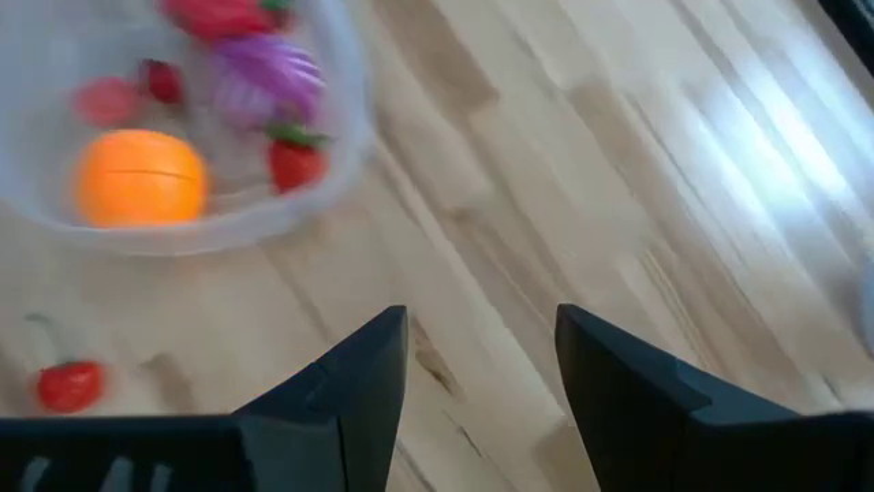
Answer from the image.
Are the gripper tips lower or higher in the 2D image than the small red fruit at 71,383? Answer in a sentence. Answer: The gripper tips are higher in the 2D image.
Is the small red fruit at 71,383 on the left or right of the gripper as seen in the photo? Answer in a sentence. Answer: To line up with the small red fruit at 71,383, the gripper must shift left.
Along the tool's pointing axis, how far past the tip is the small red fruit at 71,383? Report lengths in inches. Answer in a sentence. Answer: The forward distance from the fingertips along the approach axis to the small red fruit at 71,383 is 3.1 inches.
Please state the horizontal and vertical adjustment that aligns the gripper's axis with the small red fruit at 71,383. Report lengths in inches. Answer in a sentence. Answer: The alignment correction needed for the small red fruit at 71,383 in the gripper's own frame is 7.5 inches to the left and 3.1 inches down.
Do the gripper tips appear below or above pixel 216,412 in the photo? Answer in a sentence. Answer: The gripper tips appear above pixel 216,412 in the photo.
